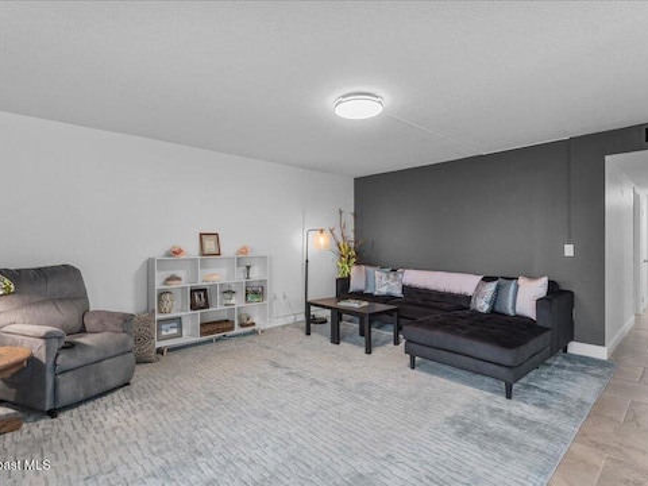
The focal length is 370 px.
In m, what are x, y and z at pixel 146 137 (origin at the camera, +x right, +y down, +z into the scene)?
(-2.06, -1.23, 4.32)

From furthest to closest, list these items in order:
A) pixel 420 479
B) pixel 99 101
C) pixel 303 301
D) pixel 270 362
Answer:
pixel 303 301
pixel 270 362
pixel 99 101
pixel 420 479

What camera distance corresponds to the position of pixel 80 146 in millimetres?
3923

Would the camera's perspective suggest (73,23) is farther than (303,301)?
No

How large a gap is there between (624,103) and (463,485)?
10.8ft

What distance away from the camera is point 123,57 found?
2427 millimetres

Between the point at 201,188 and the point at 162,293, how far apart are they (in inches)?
56.3

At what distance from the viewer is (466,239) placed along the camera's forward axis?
5274 mm

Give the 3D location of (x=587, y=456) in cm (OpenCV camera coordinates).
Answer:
(161, 130, 220)

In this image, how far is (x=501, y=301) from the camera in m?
4.21

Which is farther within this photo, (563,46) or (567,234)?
(567,234)

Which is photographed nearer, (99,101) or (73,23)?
(73,23)

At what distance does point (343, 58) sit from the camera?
2396mm

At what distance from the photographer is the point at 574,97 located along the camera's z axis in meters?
3.01

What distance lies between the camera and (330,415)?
276cm

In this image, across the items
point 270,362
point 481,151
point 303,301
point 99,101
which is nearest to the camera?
point 99,101

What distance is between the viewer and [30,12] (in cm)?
199

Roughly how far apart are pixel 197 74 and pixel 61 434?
8.72 ft

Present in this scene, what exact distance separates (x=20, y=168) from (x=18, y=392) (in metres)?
2.09

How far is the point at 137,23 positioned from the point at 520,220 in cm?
454

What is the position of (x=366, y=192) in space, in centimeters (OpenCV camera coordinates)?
(79, -93, 671)

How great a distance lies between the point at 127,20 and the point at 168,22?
0.22 metres

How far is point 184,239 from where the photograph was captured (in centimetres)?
470
